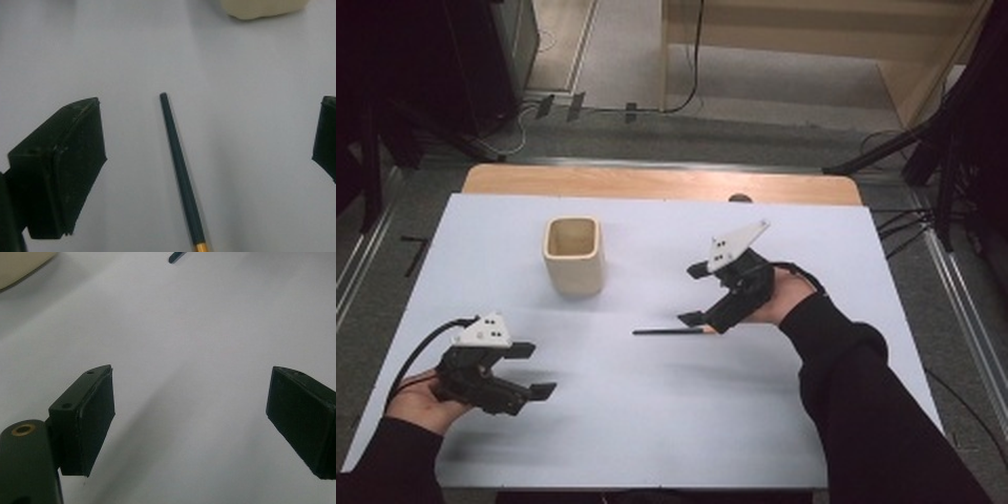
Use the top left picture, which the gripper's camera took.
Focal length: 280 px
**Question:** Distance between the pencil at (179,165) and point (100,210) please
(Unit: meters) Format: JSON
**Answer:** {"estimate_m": 0.057}

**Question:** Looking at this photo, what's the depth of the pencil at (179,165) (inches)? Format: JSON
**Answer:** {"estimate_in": 7.2}

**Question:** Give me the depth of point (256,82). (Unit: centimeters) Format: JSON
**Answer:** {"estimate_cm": 21.0}

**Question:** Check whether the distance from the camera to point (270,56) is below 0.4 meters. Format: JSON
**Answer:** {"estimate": true}

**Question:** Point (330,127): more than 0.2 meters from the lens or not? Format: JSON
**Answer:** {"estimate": false}

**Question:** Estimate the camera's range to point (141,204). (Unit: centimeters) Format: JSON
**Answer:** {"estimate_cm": 17.8}

